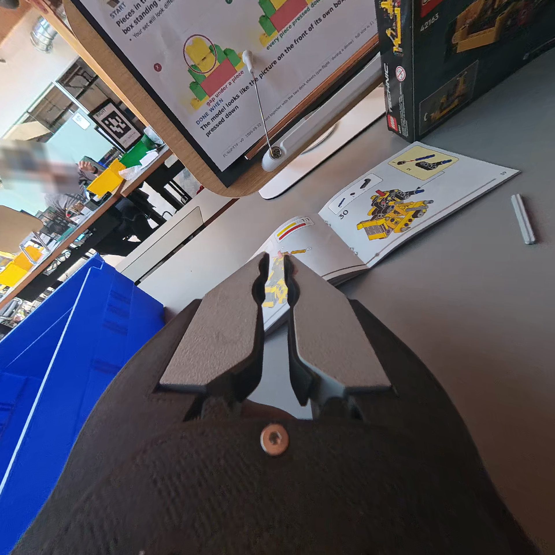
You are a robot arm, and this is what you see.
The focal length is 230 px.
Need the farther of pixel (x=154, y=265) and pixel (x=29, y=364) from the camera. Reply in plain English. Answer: Out of pixel (x=154, y=265) and pixel (x=29, y=364), the one further from the camera is pixel (x=154, y=265).
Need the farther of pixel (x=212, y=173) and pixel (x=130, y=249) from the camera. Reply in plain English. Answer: Out of pixel (x=212, y=173) and pixel (x=130, y=249), the one further from the camera is pixel (x=130, y=249).
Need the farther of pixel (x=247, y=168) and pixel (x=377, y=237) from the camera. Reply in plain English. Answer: Out of pixel (x=247, y=168) and pixel (x=377, y=237), the one further from the camera is pixel (x=247, y=168).
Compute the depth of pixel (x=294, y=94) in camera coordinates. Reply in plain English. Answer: In camera coordinates, pixel (x=294, y=94) has a depth of 0.229m.
